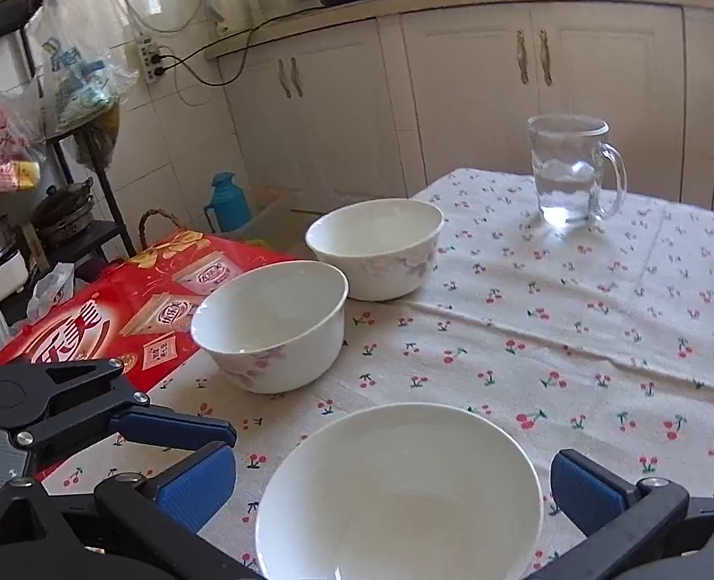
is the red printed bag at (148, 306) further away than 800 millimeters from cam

no

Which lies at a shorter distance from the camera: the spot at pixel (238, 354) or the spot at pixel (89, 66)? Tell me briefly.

It looks like the spot at pixel (238, 354) is nearer.

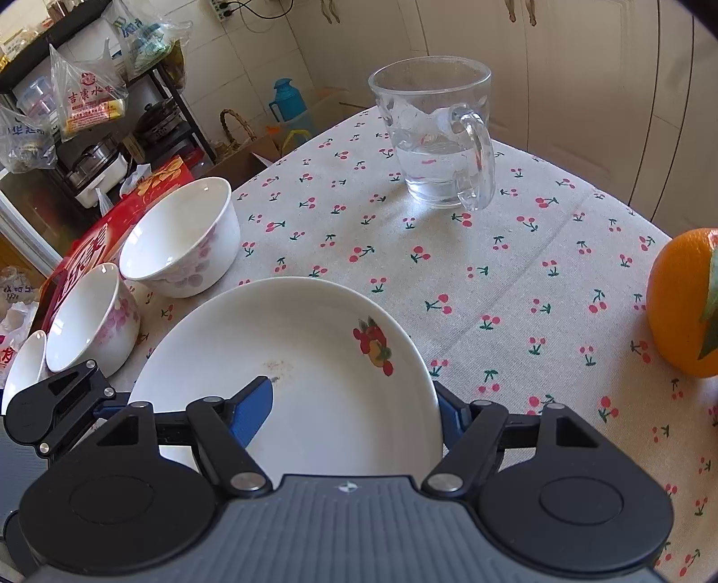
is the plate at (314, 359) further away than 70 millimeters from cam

yes

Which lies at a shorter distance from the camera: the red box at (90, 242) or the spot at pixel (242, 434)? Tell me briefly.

It looks like the spot at pixel (242, 434) is nearer.

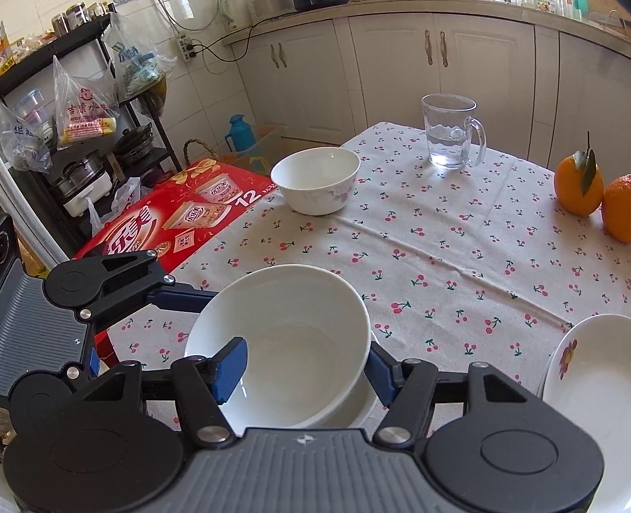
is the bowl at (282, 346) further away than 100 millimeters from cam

yes

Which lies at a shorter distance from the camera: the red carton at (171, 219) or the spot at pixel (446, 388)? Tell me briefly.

It looks like the spot at pixel (446, 388) is nearer.

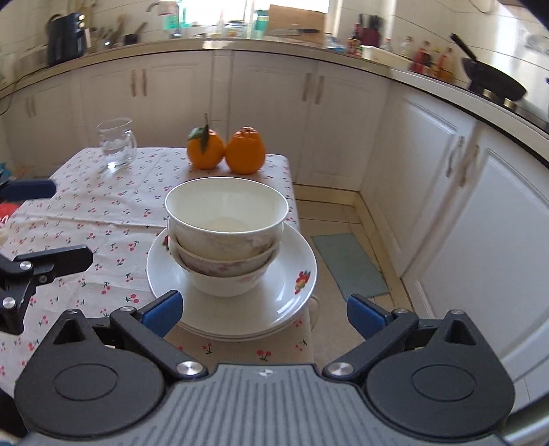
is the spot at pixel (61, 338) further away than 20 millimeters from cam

yes

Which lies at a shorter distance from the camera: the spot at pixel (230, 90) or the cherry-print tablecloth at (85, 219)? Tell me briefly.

It looks like the cherry-print tablecloth at (85, 219) is nearer.

